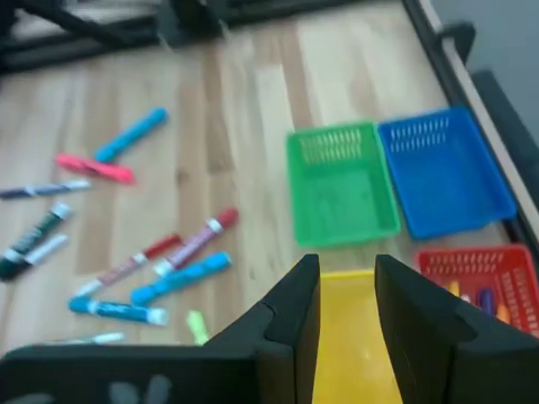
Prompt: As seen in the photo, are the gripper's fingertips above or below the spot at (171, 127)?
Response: Below.

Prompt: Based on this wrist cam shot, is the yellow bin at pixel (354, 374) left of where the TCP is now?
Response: No.

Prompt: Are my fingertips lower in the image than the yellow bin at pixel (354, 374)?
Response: No.

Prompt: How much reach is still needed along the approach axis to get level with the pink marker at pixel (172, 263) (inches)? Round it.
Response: 11

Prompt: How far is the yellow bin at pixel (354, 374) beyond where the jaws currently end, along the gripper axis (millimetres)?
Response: 195

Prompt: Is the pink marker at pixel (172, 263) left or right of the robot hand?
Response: left

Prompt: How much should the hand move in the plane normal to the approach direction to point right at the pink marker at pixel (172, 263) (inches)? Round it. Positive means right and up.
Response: (-7, -6)

